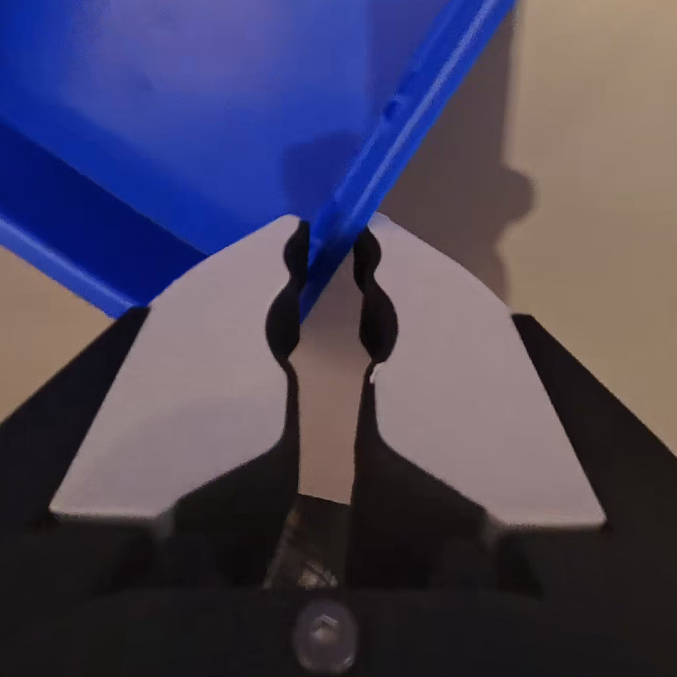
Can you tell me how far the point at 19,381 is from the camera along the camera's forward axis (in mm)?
367

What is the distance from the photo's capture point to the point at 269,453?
2.85 inches

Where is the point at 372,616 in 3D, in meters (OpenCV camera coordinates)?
(0.003, 0.025, 0.055)

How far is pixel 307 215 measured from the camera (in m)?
0.220

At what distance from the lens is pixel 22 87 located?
226 millimetres

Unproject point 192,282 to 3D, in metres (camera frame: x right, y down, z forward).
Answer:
(-0.027, -0.011, 0.100)

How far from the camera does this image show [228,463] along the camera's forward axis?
71mm

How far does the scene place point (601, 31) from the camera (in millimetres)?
162

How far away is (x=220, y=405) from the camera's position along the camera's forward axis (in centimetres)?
7.8

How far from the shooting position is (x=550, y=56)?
170 mm

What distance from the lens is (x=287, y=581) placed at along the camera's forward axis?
451 mm
